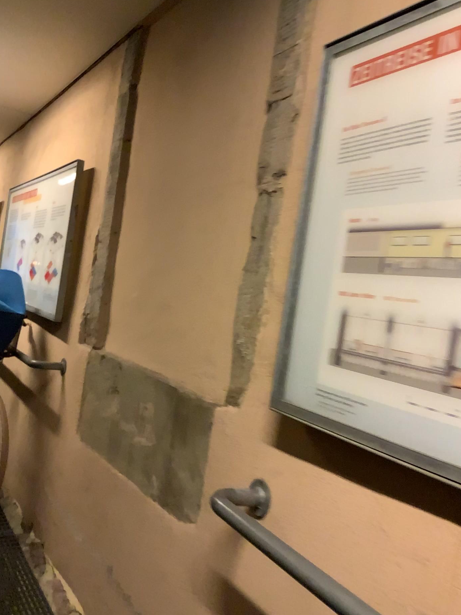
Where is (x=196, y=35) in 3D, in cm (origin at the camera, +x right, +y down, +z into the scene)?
(-14, -112, 218)

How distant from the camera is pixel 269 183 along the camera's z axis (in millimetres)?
1562

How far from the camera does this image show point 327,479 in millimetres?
1172

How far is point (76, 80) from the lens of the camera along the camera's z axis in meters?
3.35

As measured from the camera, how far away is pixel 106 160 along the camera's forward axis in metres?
2.78

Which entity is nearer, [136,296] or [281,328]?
[281,328]

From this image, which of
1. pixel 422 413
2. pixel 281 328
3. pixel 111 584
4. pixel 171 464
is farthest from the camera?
pixel 111 584

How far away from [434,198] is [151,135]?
1732 mm

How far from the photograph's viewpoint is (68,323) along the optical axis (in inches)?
115

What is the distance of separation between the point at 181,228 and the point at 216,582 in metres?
1.24

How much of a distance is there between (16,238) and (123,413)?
8.60 feet

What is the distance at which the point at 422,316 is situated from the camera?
989mm

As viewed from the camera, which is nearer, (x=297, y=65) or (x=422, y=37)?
(x=422, y=37)

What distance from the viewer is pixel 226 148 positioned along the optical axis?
6.13ft

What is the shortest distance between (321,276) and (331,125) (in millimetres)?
354

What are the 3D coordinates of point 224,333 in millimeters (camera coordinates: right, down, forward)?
(-20, 84, 1708)

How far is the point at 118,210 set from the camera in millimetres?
2662

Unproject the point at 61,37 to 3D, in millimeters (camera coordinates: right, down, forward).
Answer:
(-879, -1400, 2756)

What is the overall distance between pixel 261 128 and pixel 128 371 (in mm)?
1116

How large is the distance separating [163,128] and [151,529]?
163 cm

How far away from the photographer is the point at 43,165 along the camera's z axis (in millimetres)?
3915

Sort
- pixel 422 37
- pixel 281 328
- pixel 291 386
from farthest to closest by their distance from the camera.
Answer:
1. pixel 281 328
2. pixel 291 386
3. pixel 422 37

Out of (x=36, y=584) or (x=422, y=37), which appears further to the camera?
(x=36, y=584)
